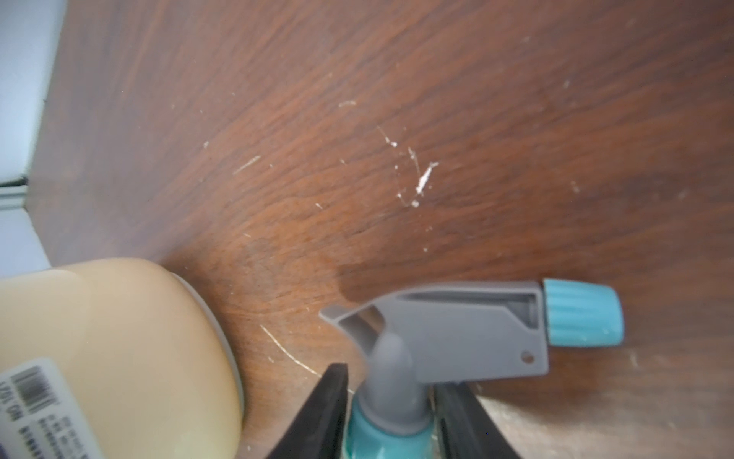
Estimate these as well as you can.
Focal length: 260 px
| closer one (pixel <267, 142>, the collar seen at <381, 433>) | the collar seen at <381, 433> |
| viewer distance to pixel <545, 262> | 2.8 inches |
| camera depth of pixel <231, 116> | 4.7 inches |
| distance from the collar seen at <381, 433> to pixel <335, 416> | 0.6 inches |
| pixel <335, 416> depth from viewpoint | 2.9 inches |
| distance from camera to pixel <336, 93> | 3.7 inches |
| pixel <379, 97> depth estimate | 3.4 inches |
